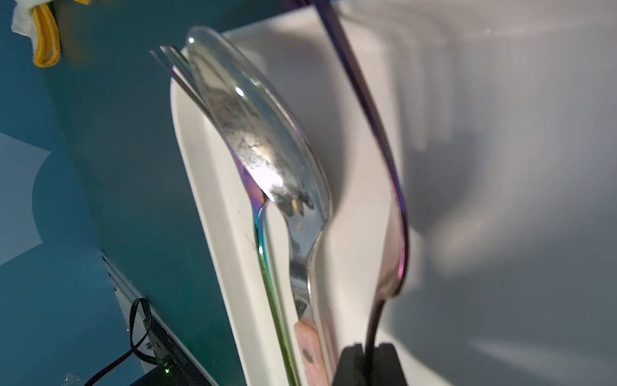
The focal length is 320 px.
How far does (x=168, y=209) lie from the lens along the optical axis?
23.6 centimetres

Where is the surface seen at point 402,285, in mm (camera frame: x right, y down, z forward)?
(26, 24, 83)

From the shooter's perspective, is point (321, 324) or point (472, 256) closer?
point (472, 256)

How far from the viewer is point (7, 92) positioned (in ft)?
1.488

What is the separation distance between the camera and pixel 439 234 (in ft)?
0.251

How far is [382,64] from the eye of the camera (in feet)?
0.234

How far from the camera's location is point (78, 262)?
1.820 feet

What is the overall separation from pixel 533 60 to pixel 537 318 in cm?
5.2

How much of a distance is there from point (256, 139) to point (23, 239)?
566mm

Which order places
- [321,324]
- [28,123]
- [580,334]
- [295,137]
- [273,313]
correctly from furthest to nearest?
[28,123], [273,313], [321,324], [295,137], [580,334]

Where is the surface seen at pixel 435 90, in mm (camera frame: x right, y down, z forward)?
(27, -20, 64)

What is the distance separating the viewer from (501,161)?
0.059 meters

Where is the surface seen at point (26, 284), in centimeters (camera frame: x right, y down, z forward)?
(-40.2, 12.4, 52.8)

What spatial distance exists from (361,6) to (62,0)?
306 mm

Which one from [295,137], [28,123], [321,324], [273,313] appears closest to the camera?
[295,137]

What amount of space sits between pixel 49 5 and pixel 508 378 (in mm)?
402

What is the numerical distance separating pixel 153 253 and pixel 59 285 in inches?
14.10

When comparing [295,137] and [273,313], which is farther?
[273,313]

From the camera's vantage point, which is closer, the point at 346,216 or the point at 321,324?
the point at 346,216

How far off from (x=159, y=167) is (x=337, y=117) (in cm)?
17.1

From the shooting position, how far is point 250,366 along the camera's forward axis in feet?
0.603

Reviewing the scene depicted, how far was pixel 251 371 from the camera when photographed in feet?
0.606

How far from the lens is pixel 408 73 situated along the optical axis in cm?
6.7
